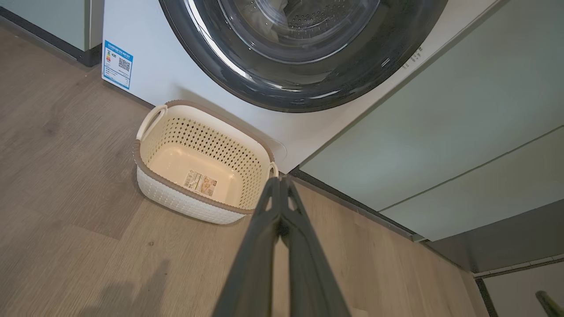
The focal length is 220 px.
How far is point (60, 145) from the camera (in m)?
0.432
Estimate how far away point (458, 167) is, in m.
0.639
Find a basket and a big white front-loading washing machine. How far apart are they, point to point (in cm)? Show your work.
Basket: pixel (204, 162), depth ≈ 60.9 cm
Big white front-loading washing machine: pixel (273, 60), depth ≈ 45.7 cm
Difference in the image plane ≈ 29.7 cm
Depth difference = 60.9 − 45.7 = 15.2 cm
Straight-line distance = √(difference in the image plane² + depth difference²) = √(29.7² + 15.2²) = 33.4 cm
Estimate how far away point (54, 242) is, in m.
0.353
